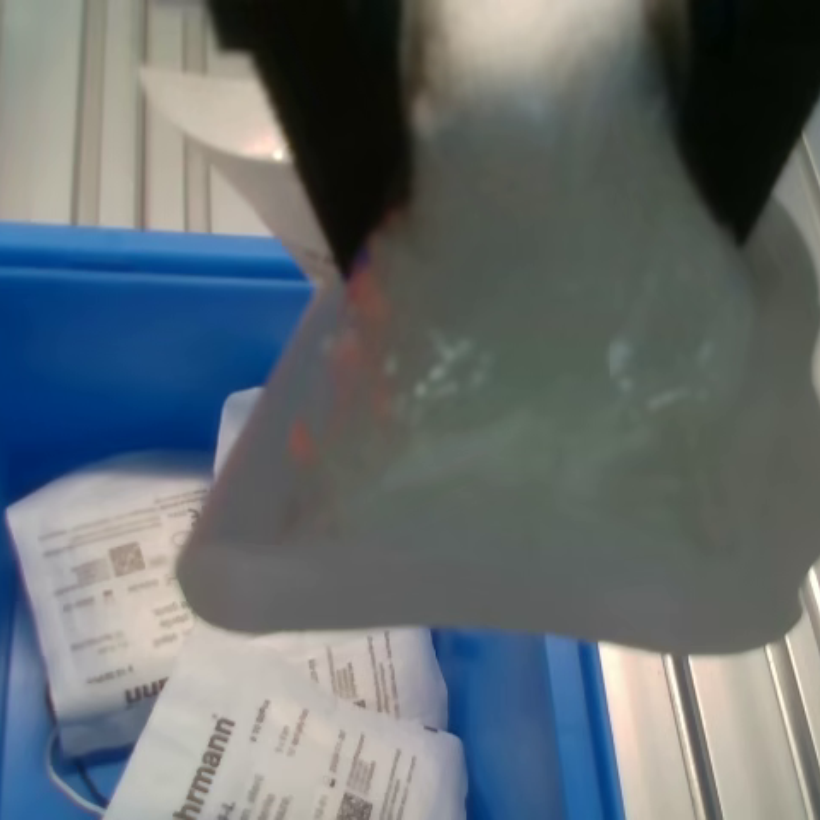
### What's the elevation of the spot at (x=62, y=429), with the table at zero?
4.9 centimeters

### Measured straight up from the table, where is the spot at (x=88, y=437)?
4.4 centimeters

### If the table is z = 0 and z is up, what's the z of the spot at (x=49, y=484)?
2.9 centimeters

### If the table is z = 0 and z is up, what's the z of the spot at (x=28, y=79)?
0.0 centimeters

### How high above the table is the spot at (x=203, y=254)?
12.6 centimeters

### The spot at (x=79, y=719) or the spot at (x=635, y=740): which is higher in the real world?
the spot at (x=79, y=719)

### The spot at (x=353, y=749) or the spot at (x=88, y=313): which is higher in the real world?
the spot at (x=88, y=313)

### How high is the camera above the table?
33.9 centimeters

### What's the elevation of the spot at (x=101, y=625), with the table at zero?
2.9 centimeters

